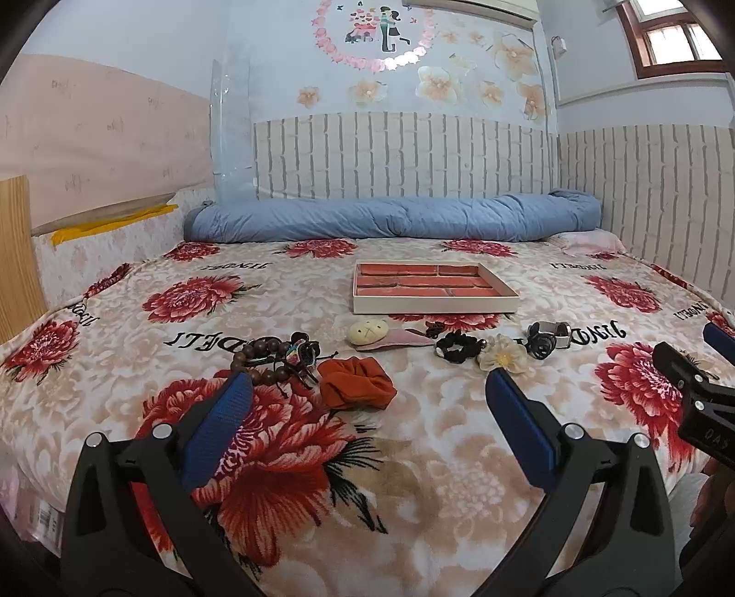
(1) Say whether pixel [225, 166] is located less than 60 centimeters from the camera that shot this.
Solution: no
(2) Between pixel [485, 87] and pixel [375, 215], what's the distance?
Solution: around 109.9 centimeters
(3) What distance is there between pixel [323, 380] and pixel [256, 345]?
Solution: around 16.5 centimeters
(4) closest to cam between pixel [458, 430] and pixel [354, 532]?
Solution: pixel [354, 532]
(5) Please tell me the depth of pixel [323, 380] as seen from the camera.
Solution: around 26.9 centimeters
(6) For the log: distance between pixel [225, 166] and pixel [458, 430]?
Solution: around 168.7 centimeters
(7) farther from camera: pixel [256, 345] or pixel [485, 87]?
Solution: pixel [485, 87]
